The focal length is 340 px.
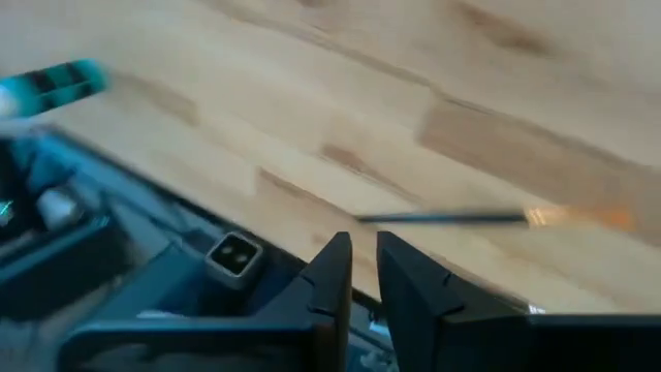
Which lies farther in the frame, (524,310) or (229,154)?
(229,154)

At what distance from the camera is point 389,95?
224 millimetres

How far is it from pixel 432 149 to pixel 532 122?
62 mm

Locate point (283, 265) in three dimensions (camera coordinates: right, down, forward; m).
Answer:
(-0.059, 0.088, 0.372)

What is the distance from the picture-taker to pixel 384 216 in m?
0.282

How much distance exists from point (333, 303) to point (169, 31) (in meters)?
0.289

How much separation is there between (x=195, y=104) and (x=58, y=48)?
17.4 centimetres

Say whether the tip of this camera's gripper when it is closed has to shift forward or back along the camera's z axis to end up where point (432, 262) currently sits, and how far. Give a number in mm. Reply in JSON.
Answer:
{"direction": "back", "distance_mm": 31}

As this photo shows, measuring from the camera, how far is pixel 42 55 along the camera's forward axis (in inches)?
13.95

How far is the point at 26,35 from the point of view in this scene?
34.8 cm

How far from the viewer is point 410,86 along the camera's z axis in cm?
21.5

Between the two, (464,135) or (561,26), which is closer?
(561,26)

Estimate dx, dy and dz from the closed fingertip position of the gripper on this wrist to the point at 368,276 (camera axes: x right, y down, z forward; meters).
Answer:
(0.021, 0.073, 0.226)

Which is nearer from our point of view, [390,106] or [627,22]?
[627,22]

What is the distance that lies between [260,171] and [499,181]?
0.203 m

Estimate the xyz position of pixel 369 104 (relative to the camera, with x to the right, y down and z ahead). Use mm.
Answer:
(23, -57, 234)

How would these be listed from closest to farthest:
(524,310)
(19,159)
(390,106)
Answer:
(390,106), (524,310), (19,159)

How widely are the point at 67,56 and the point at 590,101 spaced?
0.453 m

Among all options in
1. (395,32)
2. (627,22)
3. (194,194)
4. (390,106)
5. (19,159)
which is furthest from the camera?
(19,159)

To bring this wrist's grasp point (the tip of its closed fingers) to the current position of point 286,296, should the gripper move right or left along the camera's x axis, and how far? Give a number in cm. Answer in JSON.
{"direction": "left", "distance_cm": 2.0}

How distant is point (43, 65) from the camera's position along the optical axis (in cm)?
36.4

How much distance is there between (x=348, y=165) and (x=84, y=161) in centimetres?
39.3

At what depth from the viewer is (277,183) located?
0.315 m

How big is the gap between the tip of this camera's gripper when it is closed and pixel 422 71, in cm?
13.9

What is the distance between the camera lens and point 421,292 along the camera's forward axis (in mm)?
65

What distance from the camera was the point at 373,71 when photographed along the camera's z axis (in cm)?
22.0

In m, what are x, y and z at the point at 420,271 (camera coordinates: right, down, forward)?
(0.019, 0.019, 0.074)
